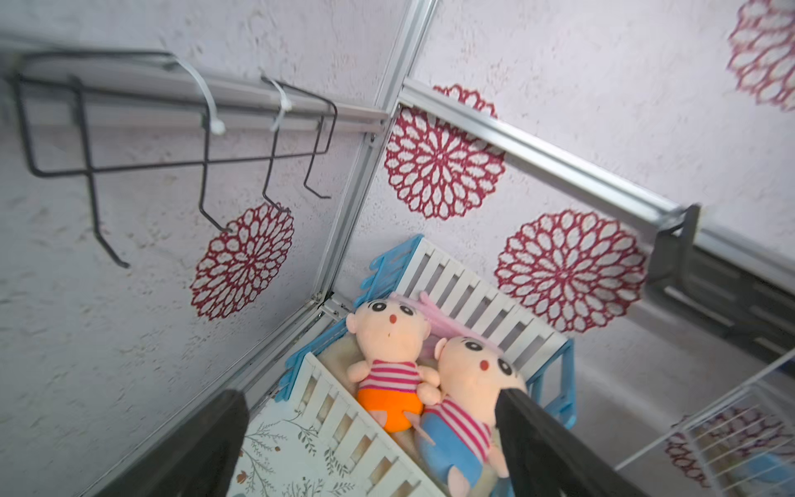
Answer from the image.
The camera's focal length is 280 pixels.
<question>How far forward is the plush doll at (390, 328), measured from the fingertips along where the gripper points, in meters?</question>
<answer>0.24 m</answer>
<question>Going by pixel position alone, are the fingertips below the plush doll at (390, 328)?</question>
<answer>Yep</answer>
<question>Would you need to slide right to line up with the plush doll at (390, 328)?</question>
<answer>Yep</answer>
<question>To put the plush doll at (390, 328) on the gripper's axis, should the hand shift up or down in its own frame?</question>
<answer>Down</answer>
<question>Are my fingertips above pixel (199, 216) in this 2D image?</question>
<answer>Nope</answer>
